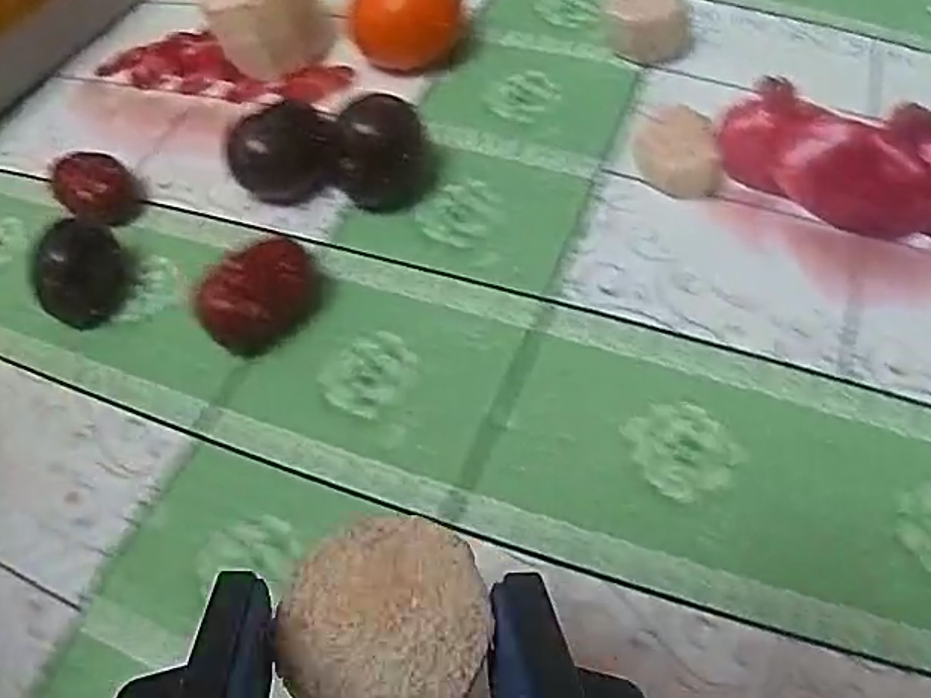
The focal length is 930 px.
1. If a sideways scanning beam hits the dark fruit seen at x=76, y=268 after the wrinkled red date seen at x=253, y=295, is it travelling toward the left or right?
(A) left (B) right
(A)
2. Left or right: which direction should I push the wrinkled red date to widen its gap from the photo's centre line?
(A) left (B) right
(A)
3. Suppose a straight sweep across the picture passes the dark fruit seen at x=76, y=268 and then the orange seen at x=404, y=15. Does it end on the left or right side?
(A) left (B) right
(B)
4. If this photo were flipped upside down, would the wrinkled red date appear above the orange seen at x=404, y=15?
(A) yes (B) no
(A)
